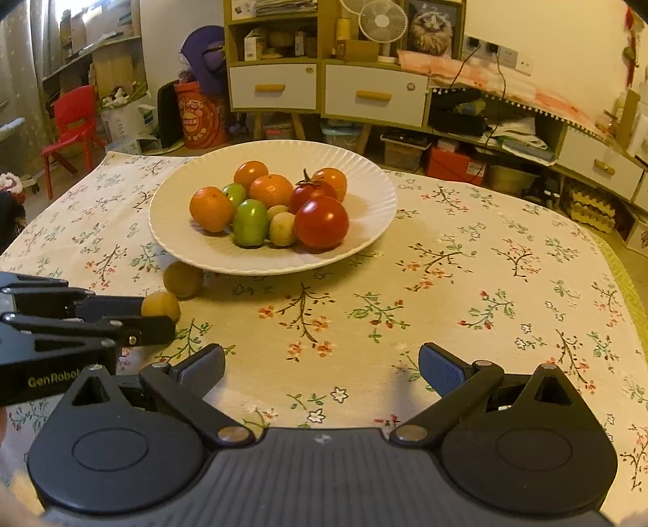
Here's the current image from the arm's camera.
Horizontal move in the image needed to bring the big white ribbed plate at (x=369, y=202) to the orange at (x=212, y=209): left.
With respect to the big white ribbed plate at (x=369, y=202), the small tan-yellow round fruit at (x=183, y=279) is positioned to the left in the frame.
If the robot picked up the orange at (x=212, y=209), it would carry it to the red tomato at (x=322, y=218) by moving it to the right in the frame.
